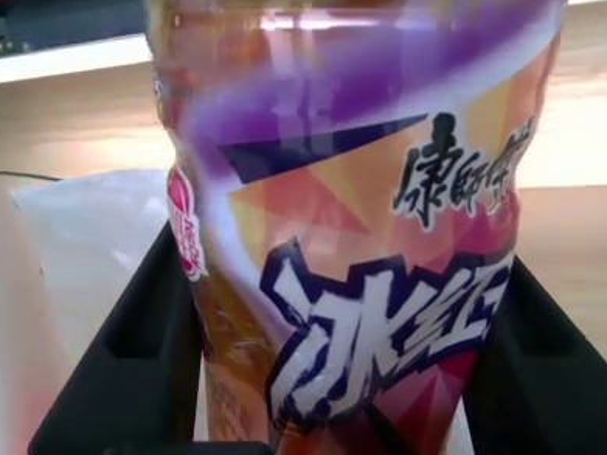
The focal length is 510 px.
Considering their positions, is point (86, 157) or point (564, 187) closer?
point (564, 187)

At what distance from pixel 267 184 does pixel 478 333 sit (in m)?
0.045

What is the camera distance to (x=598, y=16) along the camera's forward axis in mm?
372

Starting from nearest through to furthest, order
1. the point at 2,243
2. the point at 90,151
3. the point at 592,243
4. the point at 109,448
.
the point at 109,448
the point at 2,243
the point at 592,243
the point at 90,151

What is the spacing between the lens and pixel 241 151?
0.067m

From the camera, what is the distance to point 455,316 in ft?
0.261

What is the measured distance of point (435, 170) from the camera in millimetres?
68

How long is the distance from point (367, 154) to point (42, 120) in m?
0.549

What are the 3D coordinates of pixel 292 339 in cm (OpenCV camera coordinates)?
(-0.2, 1.7, 7.7)

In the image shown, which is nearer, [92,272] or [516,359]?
[516,359]

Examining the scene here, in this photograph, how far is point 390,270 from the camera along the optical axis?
0.072m

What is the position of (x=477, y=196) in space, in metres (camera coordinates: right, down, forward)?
(0.024, -0.004, 0.072)

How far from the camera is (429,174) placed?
0.222 ft

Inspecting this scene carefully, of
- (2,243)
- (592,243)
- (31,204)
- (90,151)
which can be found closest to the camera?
(2,243)

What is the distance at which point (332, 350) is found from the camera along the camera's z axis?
3.01 inches

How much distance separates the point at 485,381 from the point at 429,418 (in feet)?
0.038

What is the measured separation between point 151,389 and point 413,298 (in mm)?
41

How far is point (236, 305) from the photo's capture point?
7.8 cm

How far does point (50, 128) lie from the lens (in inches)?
20.60

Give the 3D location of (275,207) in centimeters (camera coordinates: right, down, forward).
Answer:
(-0.4, -0.3, 6.9)

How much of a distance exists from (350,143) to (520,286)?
5.1 centimetres

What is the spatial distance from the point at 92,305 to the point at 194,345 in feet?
0.518

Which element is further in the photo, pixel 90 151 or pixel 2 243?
pixel 90 151
